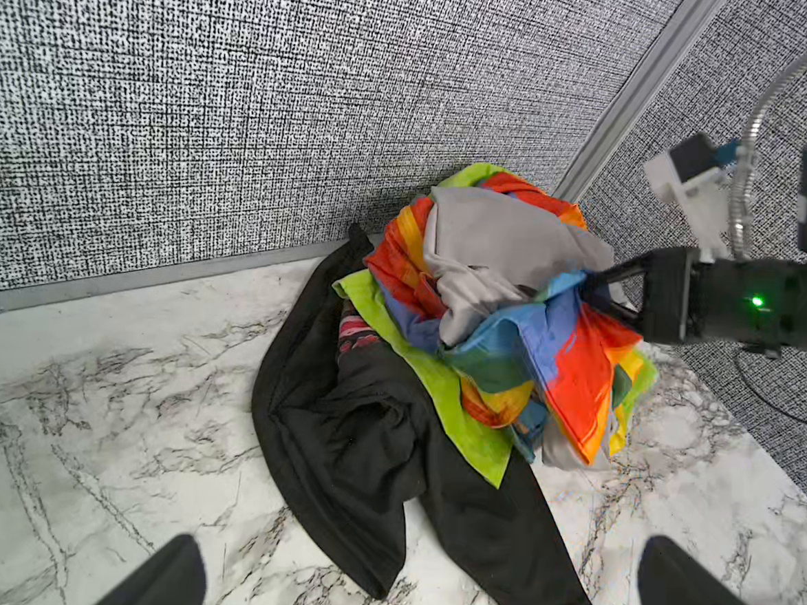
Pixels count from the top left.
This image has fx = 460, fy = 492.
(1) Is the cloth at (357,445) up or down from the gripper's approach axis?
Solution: down
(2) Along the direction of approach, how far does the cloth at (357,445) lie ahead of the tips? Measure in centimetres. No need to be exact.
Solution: 21
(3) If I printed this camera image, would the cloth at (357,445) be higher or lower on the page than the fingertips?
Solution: higher
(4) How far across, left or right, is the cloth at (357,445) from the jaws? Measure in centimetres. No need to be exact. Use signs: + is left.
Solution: 4
